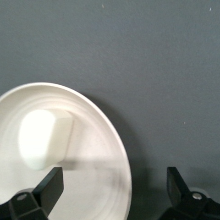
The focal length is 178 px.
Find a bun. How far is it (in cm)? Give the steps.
Pixel: (44, 138)
Endpoints: (43, 168), (46, 109)
Size in pixels = √((46 − 43)² + (168 − 109)²) = 59 px
Real size ≈ 5.8 cm
Depth = focal length × real size / size in pixels = 178 × 5.8 / 59 = 17.5 cm
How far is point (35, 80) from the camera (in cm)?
21.5
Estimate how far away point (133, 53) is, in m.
0.18
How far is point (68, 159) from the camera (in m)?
0.20
